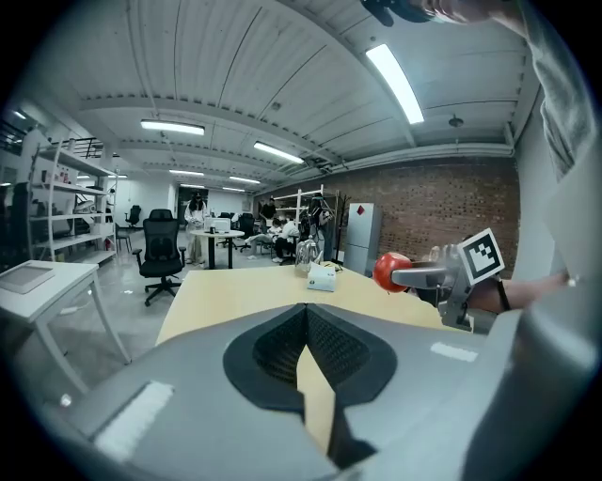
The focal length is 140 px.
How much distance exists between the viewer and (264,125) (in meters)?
2.107

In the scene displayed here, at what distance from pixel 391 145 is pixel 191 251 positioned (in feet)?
15.217

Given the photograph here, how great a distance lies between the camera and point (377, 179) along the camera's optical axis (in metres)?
2.803

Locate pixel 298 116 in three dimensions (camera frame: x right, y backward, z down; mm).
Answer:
(-79, -1961, -2032)

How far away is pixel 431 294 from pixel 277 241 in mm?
3002

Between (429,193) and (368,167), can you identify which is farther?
(368,167)

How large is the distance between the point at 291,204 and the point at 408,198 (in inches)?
139.11

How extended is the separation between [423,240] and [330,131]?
2663 millimetres

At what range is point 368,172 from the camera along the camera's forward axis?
9.721 feet

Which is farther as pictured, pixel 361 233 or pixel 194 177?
pixel 194 177

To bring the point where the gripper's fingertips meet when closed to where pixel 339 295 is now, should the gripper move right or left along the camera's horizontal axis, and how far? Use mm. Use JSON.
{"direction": "right", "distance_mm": 152}

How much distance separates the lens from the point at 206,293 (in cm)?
48.0

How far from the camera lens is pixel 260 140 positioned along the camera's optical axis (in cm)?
274.4

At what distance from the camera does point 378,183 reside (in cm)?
279.6

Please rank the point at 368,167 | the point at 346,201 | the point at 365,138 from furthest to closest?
the point at 346,201 → the point at 368,167 → the point at 365,138

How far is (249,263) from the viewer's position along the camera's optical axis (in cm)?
299.4

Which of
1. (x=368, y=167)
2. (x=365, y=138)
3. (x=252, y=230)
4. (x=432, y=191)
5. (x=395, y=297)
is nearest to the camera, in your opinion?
(x=395, y=297)

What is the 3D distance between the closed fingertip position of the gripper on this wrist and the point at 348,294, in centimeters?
58.0

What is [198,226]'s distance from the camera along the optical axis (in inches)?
95.81

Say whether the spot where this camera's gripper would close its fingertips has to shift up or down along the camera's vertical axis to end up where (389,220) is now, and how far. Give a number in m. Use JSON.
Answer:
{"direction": "up", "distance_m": 0.410}

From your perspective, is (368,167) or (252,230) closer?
(368,167)

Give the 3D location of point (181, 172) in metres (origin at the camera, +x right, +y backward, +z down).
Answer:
(-4.092, -3.632, -2.189)

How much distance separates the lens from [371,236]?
8.124ft

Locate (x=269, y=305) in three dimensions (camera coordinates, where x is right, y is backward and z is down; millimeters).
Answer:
(-123, -480, 249)

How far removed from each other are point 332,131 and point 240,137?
1980 mm

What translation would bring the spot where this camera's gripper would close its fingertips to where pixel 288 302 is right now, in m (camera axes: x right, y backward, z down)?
(-0.066, -0.405, 0.199)

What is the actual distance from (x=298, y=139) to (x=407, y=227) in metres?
2.800
